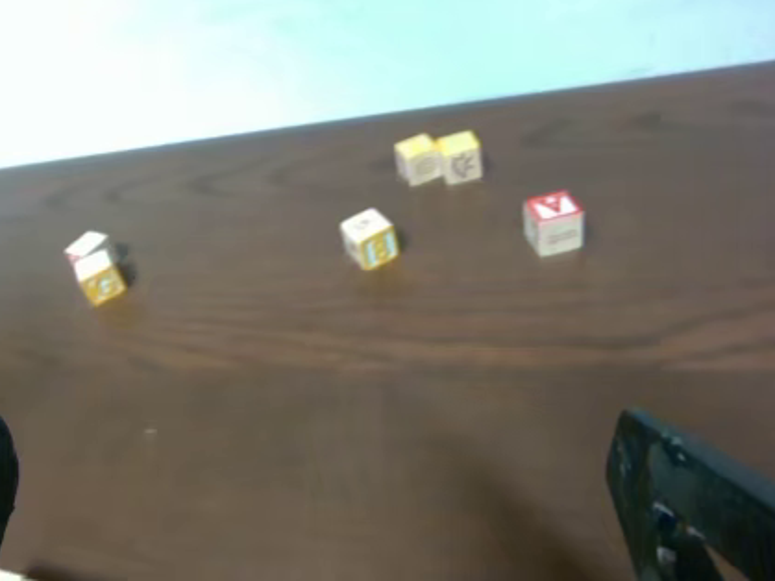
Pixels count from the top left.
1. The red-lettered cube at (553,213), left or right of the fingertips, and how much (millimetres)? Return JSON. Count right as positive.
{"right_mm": 163}
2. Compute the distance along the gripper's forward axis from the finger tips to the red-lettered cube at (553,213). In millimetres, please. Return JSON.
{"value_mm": 293}
